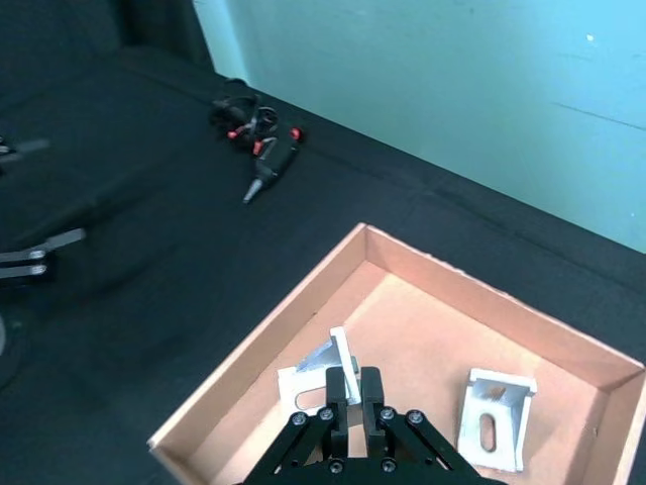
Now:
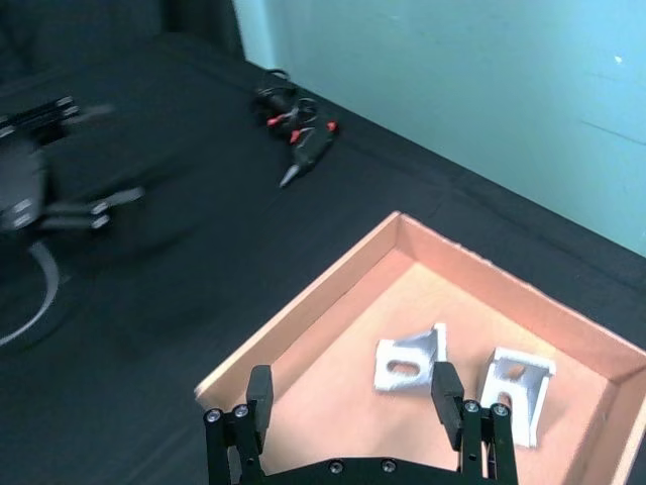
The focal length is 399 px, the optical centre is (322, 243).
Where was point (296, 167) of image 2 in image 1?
[258, 181]
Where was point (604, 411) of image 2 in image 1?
[595, 424]
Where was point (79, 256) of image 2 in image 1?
[33, 296]
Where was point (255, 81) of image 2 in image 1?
[215, 92]
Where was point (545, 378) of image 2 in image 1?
[527, 397]
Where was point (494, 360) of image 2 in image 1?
[470, 381]
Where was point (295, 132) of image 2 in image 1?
[257, 144]
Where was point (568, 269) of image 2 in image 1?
[550, 268]
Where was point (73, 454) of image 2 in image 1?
out of view
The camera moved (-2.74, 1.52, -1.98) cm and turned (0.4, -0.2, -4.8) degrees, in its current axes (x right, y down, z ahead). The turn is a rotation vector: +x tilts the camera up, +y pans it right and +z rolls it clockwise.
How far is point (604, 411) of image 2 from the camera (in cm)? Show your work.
Match in image 1: (595, 424)
Lens distortion: small
Corrected for the turn = (595, 424) rotated by (-0.4, 0.2, 4.8) degrees = (582, 450)
Disparity in y = 450 - 411 = 39 px
Pixels from centre = 450 - 243 = 207 px
Depth = (focal length × move down - pixels from centre × move ahead) / disparity = (399 × 1.52 - 207 × (-1.98)) / 39 = (606.48 - (-409.86)) / 39 = 1016.34 / 39 = 26.1 cm
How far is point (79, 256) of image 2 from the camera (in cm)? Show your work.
Match in image 1: (33, 296)
Lens distortion: small
Corrected for the turn = (33, 296) rotated by (-0.4, 0.2, 4.8) degrees = (31, 274)
Disparity in x = 31 - 79 = -48 px
Pixels from centre = 31 - 322 = -291 px
Depth = (focal length × move right - pixels from centre × move ahead) / disparity = (399 × (-2.74) - (-291) × (-1.98)) / (-48) = (-1093.26 - 576.18) / (-48) = -1669.44 / (-48) = 34.8 cm
